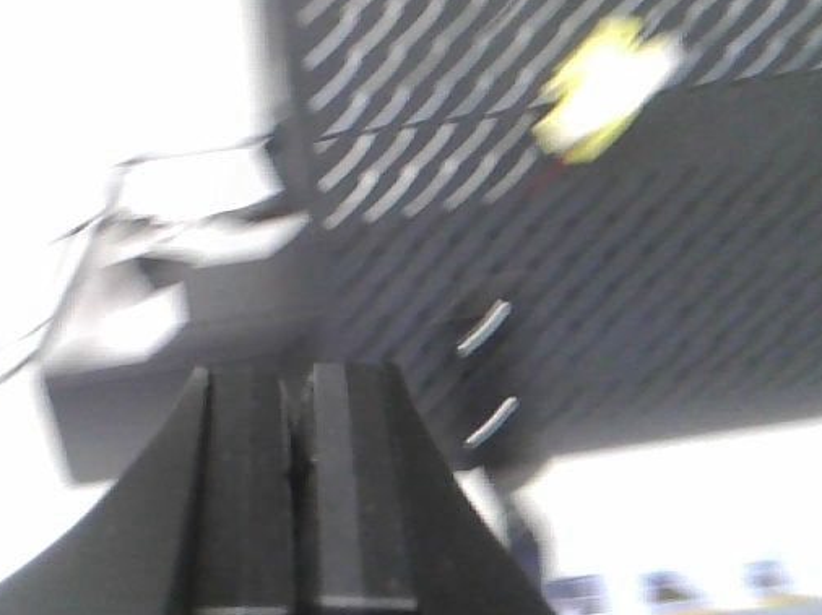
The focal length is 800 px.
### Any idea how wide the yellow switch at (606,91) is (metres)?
0.035 m

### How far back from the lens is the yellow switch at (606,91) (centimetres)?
30.6 cm

